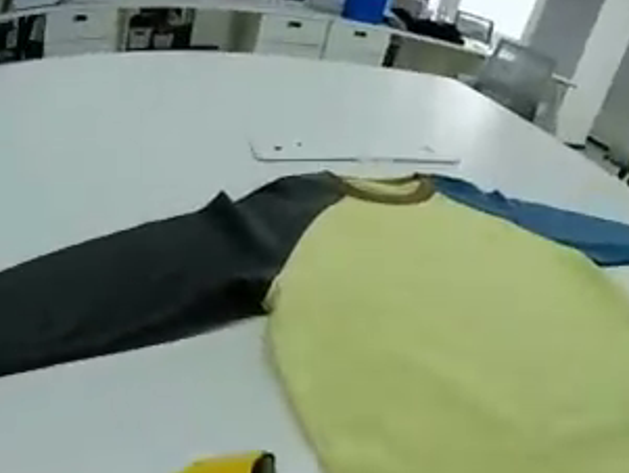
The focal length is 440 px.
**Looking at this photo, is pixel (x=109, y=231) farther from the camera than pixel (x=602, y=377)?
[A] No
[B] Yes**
B

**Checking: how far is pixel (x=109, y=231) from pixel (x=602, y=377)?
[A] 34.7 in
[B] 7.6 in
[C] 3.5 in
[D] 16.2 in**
D

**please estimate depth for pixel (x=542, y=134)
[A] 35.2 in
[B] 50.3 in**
A

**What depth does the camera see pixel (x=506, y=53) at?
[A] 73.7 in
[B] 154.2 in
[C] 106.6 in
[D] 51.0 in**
C

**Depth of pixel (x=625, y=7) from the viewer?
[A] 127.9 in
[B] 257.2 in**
A

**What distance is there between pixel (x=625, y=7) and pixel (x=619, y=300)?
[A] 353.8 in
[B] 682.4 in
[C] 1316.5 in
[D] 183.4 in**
D

